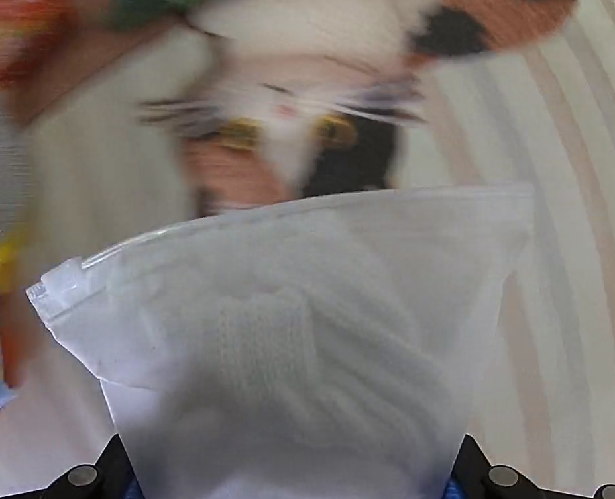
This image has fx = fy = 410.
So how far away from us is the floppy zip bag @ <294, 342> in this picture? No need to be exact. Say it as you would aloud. eight centimetres
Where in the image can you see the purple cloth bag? not in this picture
